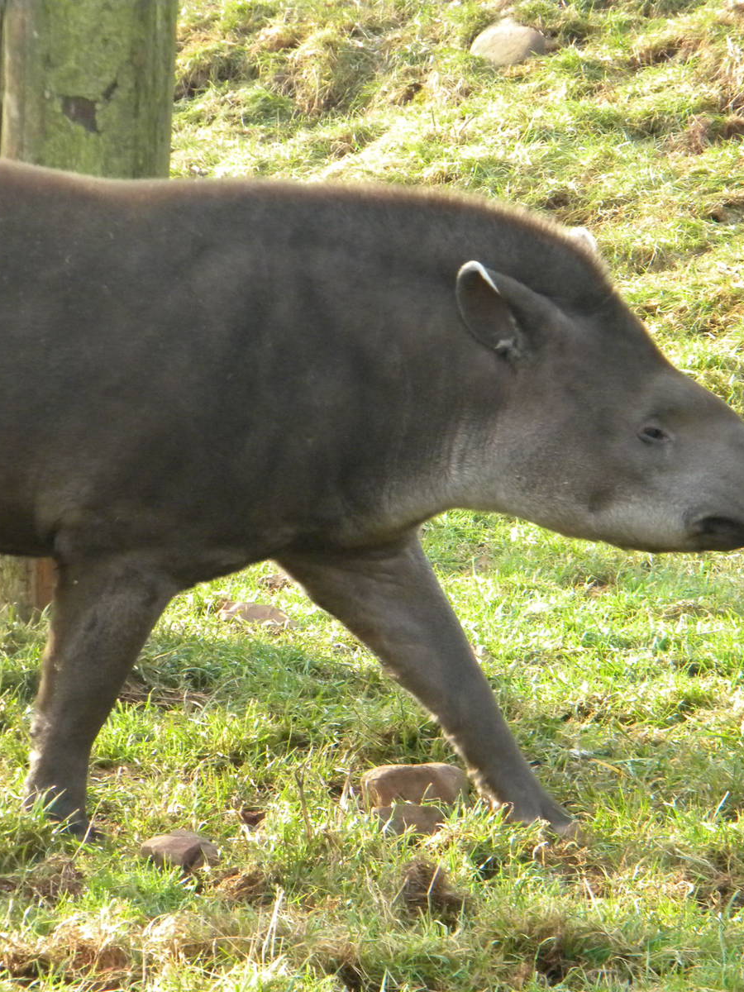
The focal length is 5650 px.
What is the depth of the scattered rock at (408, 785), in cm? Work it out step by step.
Edge pixels: (361, 788), (468, 782)
Actual span ≈ 14.4 cm
Span in the image = sqrt((468 - 361)^2 + (788 - 782)^2) = 107 px
Depth = focal length * actual span / span in the image = 5650 * 14.4 / 107 = 760.4 cm
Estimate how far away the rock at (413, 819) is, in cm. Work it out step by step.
Edge pixels: (379, 818), (444, 816)
Actual span ≈ 8.7 cm
Span in the image = sqrt((444 - 379)^2 + (818 - 816)^2) = 65 px
Depth = focal length * actual span / span in the image = 5650 * 8.7 / 65 = 756.2 cm
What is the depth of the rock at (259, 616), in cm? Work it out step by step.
Edge pixels: (218, 609), (293, 622)
Actual span ≈ 12.0 cm
Span in the image = sqrt((293 - 218)^2 + (622 - 609)^2) = 76 px
Depth = focal length * actual span / span in the image = 5650 * 12.0 / 76 = 892.1 cm
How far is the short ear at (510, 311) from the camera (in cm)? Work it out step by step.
Edge pixels: (457, 272), (559, 333)
Actual span ≈ 15.3 cm
Span in the image = sqrt((559 - 457)^2 + (333 - 272)^2) = 119 px
Depth = focal length * actual span / span in the image = 5650 * 15.3 / 119 = 726.4 cm
